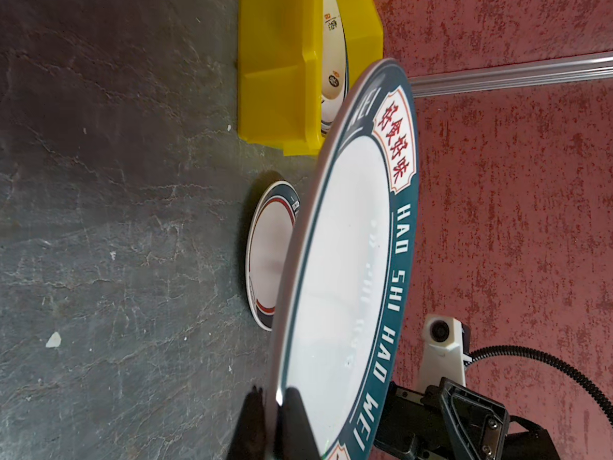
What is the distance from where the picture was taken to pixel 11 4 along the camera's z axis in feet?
0.532

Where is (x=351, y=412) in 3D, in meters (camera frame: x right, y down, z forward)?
(0.023, 0.091, 0.196)

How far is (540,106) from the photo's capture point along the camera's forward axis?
756 mm

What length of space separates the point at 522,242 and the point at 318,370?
71.4cm

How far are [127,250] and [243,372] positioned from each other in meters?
0.230

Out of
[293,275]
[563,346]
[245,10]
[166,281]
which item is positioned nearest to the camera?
[293,275]

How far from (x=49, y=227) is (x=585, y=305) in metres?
0.822

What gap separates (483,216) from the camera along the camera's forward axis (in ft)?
2.499

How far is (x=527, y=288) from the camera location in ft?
2.361

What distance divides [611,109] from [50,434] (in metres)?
0.950

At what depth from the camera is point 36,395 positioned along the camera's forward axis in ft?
0.626

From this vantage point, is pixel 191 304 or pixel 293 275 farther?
pixel 191 304

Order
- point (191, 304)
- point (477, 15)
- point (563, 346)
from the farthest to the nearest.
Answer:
point (563, 346), point (477, 15), point (191, 304)

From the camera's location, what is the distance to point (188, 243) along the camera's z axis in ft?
1.011

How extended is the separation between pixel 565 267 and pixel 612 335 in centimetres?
12.1

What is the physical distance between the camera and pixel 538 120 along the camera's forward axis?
0.753 metres

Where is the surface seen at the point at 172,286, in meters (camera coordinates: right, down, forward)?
(-0.115, 0.045, 0.292)

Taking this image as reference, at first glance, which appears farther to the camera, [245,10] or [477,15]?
[477,15]

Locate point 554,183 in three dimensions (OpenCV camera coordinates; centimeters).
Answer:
(47.6, -8.8, 73.0)

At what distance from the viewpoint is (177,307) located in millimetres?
301

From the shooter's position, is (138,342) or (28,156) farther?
(138,342)

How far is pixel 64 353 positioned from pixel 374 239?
0.650 feet

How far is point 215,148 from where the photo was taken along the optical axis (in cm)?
33.8
